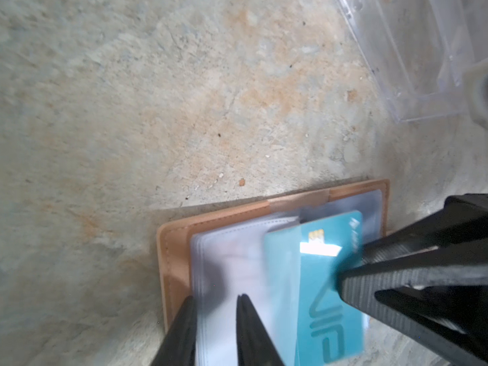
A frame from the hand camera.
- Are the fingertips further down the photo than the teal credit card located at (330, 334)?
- no
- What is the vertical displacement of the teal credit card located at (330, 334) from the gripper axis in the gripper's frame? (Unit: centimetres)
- down by 6.3 cm
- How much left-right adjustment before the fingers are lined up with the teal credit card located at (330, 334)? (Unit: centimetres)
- right by 7.6 cm
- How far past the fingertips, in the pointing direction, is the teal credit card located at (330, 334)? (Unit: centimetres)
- approximately 2.5 cm
